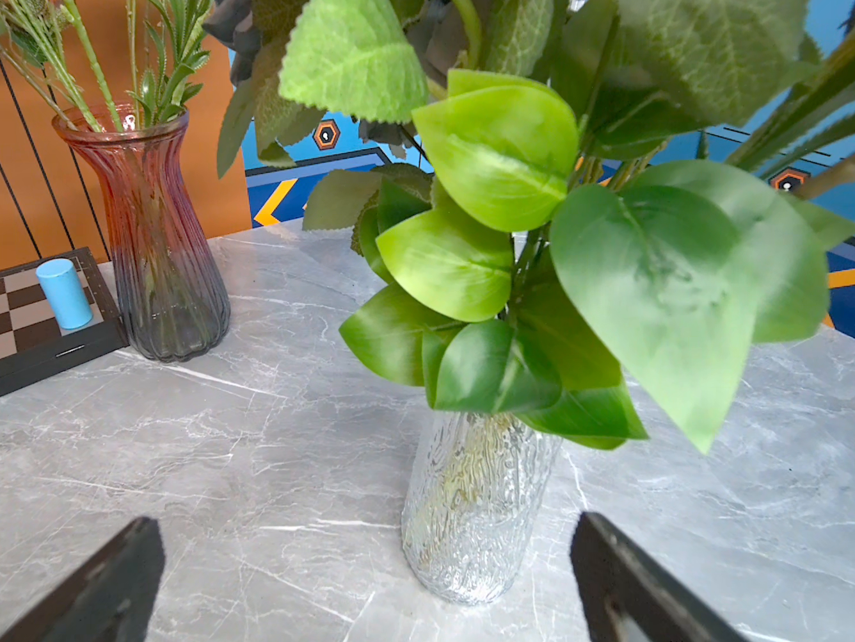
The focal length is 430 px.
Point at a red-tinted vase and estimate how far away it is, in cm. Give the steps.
Position in the image: (167, 278)
Edge pixels: (125, 132), (203, 352)
Span in pixels = √((203 - 125)² + (352 - 132)²) = 233 px
Physical span ≈ 20.5 cm
Distance = focal length × physical span / span in pixels = 430 × 20.5 / 233 = 37.8 cm
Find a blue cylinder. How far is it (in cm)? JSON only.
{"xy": [57, 273], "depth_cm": 38.5}
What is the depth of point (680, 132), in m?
0.110
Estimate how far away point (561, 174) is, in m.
0.113
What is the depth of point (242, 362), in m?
0.436
